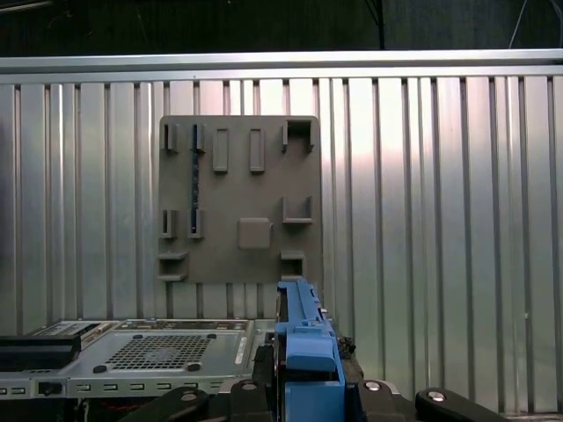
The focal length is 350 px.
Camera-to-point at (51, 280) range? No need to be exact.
0.45 m.
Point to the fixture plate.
(238, 198)
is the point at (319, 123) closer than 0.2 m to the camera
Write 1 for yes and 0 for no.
0
